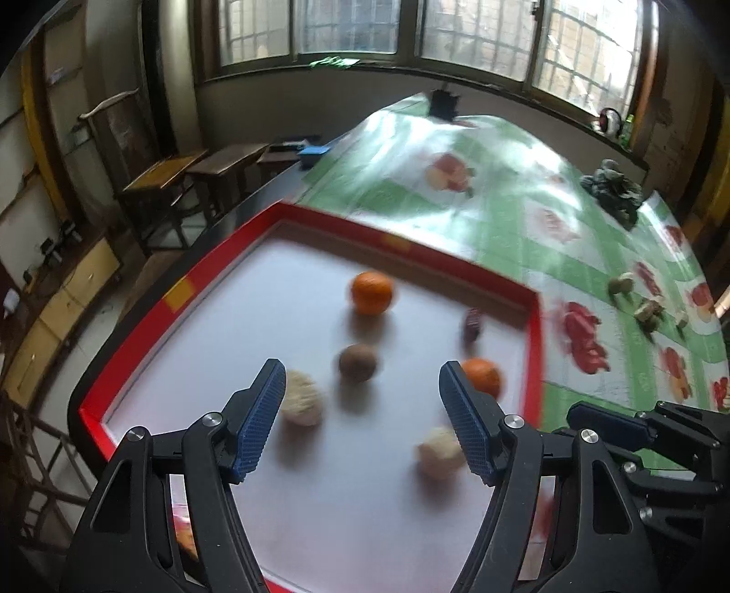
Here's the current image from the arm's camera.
point 441,67 distance from viewpoint: 1017 millimeters
measured depth of the dark red fruit near 472,322: 195 millimeters
depth at point 427,218: 314 millimeters
the brown round fruit near 358,361 camera depth: 159 millimeters
farther-by point 397,122 vs point 508,390: 229 millimeters
depth reading for the red-rimmed white tray near 533,347: 184 millimeters
